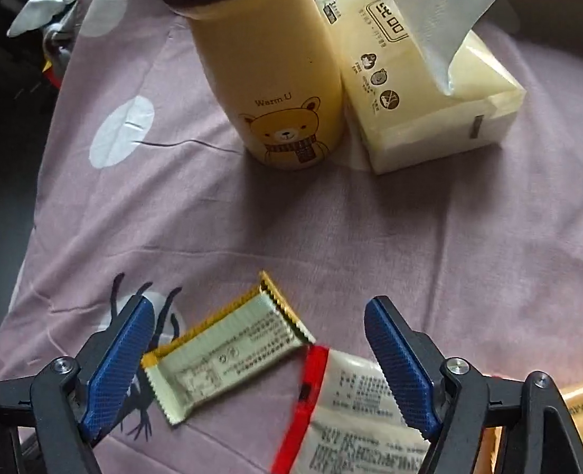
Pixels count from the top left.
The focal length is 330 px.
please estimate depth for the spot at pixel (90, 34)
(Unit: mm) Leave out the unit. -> 250
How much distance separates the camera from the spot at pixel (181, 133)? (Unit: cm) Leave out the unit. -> 21.7
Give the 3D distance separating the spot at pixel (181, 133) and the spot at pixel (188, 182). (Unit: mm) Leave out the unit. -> 43
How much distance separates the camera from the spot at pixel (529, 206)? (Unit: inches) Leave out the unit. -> 5.7
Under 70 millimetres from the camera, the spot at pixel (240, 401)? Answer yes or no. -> no
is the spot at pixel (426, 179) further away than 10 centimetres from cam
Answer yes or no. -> yes
